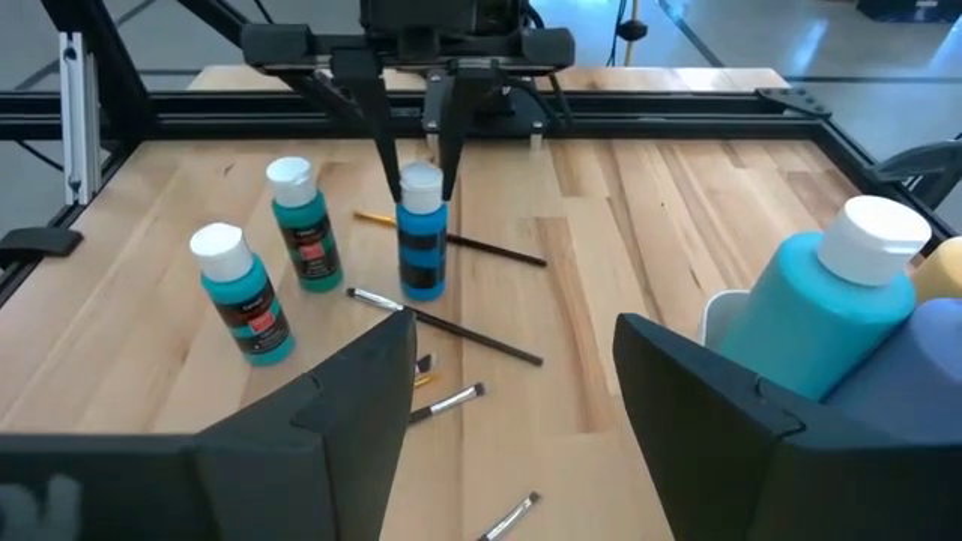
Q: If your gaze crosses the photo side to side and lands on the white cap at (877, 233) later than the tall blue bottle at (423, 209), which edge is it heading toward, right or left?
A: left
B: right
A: B
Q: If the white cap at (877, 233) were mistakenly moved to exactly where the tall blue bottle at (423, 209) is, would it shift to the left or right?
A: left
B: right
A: A
